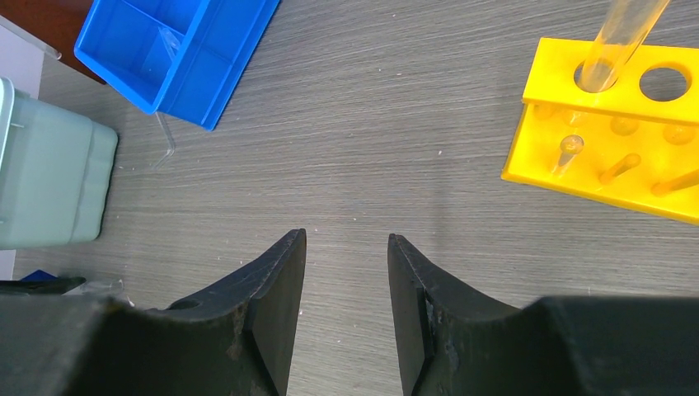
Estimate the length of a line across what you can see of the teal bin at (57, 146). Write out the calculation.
Actual size ≈ 17.6 cm
Opposite edges: (58, 108), (58, 244)
Size in the image = 244 - 108 = 136 px
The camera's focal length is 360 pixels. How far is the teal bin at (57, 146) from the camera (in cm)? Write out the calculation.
Depth = focal length · actual size / size in the image = 360 · 17.6 / 136 = 46.6 cm
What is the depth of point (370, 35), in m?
0.37
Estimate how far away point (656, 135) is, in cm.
24.9
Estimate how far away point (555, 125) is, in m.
0.28
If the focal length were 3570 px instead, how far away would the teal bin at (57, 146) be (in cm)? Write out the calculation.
Depth = focal length · actual size / size in the image = 3570 · 17.6 / 136 = 462.0 cm
